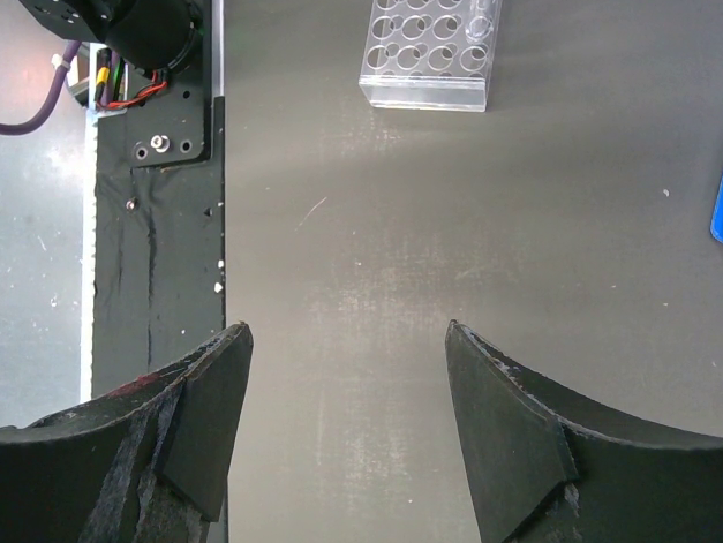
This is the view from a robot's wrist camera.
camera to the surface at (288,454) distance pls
Close to 306 mm.

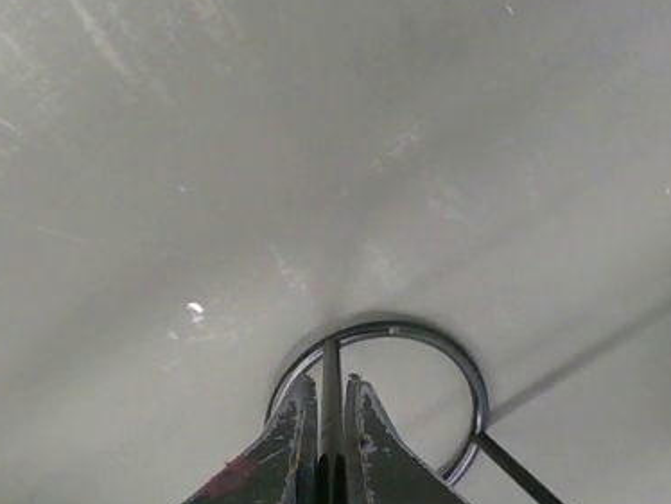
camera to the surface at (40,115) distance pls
Close to 216 mm.

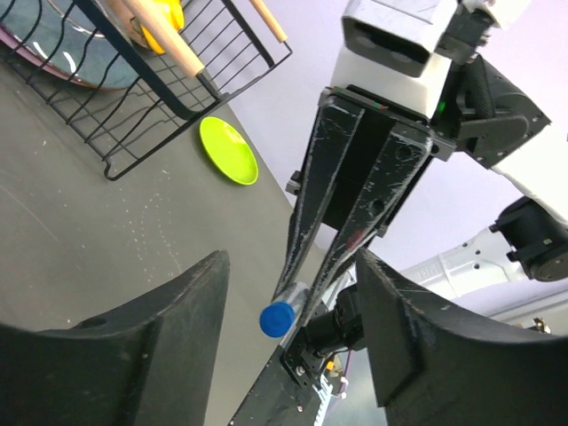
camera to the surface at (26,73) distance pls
Close to 396 mm.

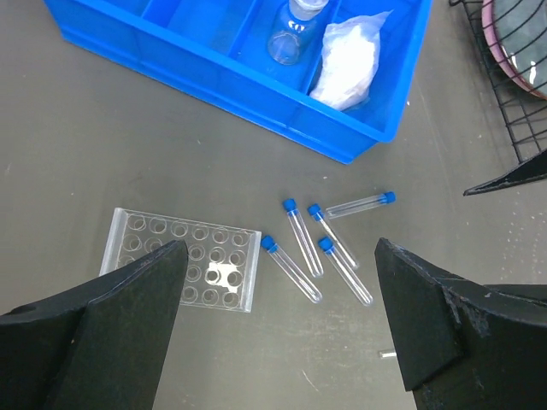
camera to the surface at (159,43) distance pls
Close to 293 mm.

